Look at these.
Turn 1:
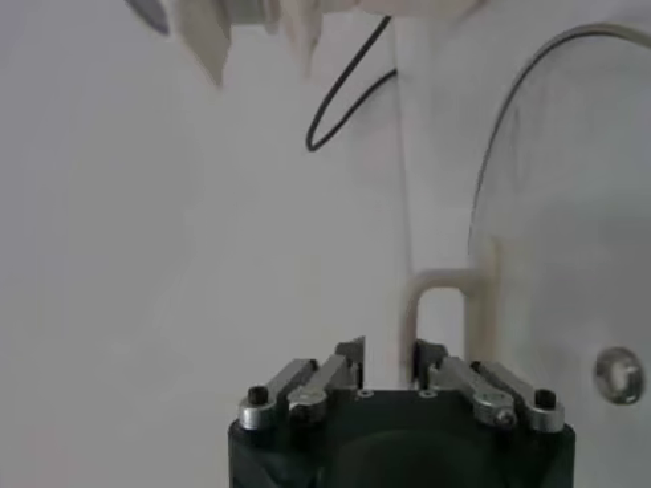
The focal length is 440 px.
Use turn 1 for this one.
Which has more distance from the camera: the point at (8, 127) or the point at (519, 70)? The point at (8, 127)
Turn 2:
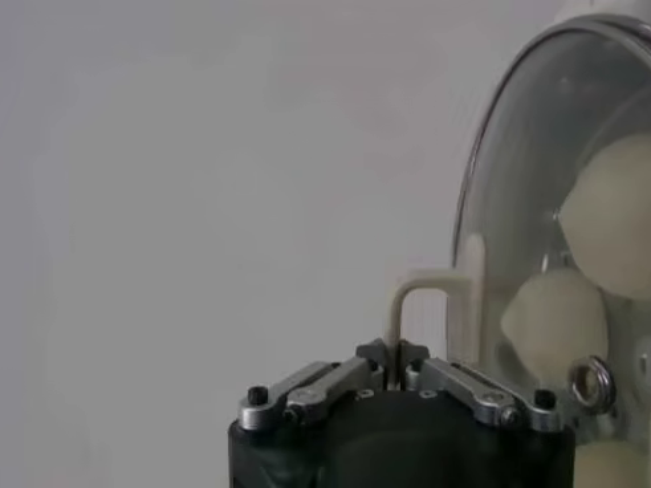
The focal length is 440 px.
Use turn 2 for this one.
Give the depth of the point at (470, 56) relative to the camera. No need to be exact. 523 millimeters
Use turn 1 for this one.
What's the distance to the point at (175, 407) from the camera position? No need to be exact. 545 millimeters
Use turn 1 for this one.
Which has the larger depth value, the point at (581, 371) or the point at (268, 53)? The point at (268, 53)
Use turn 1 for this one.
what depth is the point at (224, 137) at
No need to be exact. 549 millimeters
